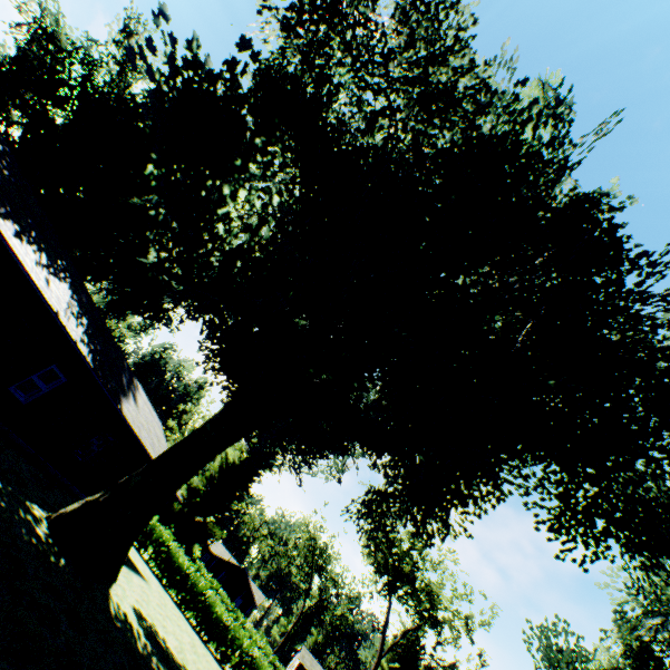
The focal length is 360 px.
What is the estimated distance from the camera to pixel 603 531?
13.4 meters

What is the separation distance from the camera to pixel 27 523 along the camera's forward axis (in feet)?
30.5

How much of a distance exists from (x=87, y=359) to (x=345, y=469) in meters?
20.1

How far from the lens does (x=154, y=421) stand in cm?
2424

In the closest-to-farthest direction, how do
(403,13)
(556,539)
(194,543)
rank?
(556,539)
(403,13)
(194,543)

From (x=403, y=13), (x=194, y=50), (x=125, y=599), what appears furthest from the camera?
(x=403, y=13)

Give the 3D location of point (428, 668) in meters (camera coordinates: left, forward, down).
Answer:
(-8.80, 33.59, 31.36)

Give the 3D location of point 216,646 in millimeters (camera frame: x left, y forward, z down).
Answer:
(7174, 21514, 18897)

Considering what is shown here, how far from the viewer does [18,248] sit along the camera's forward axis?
1051cm

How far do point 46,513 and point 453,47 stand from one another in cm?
2313

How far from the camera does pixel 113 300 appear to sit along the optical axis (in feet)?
110

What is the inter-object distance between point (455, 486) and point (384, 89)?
18.5 m

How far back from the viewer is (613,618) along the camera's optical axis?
19682 mm

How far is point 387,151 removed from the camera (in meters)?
15.6

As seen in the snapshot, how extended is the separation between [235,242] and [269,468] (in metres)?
36.8

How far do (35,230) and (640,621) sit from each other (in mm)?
34534

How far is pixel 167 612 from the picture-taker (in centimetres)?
1766

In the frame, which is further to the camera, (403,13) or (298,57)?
(403,13)

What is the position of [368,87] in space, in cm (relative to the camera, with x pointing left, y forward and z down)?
(-124, 1332, -920)

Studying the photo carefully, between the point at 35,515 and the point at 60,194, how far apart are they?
28294 mm

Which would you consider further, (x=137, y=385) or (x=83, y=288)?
(x=137, y=385)

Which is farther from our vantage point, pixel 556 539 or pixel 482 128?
pixel 556 539

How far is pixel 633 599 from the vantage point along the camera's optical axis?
18.4m
